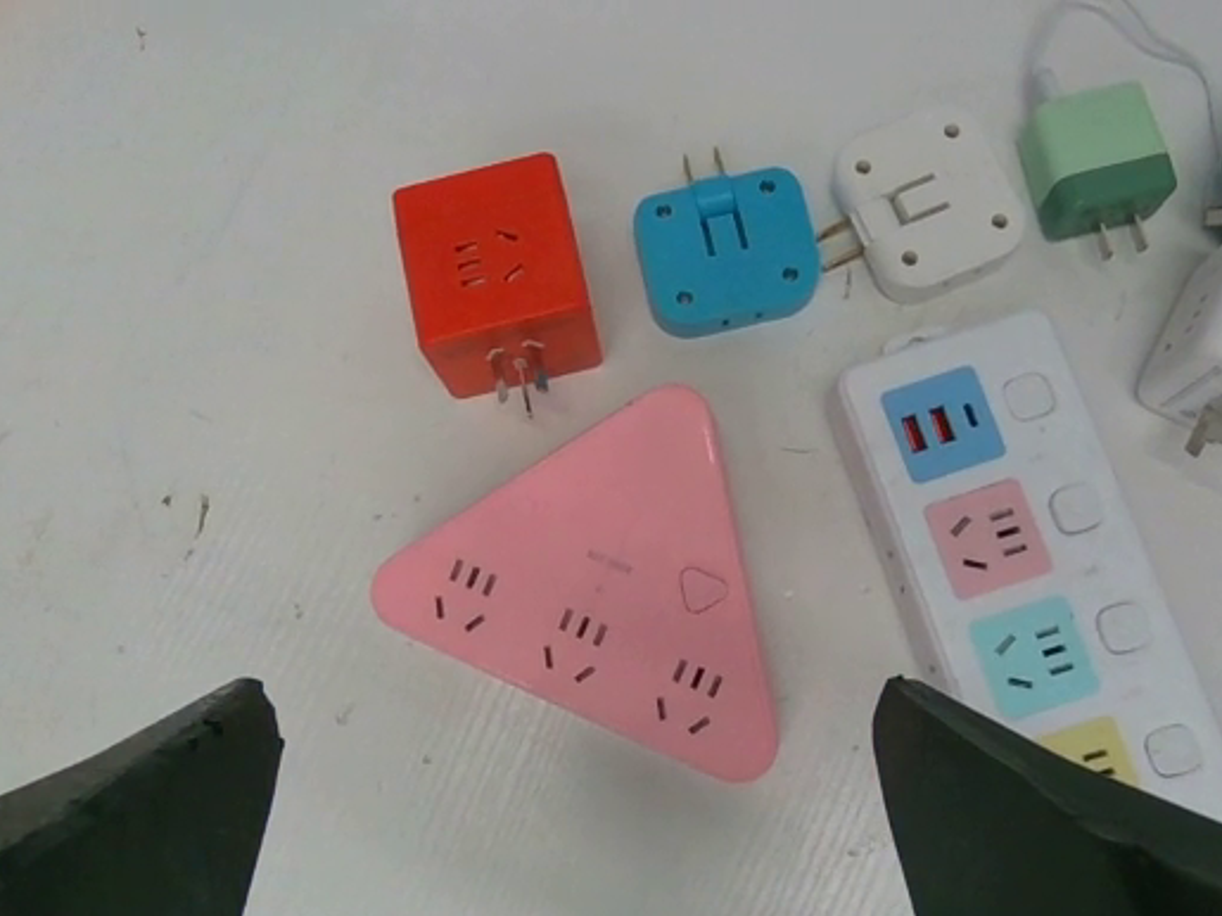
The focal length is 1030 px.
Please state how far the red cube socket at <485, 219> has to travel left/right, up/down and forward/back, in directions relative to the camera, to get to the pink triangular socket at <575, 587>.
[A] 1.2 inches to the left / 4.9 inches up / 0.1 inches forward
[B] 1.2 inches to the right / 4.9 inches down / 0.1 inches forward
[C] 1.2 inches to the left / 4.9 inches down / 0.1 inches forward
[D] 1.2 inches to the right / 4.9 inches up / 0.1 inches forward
B
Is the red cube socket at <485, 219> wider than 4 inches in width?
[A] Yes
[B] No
B
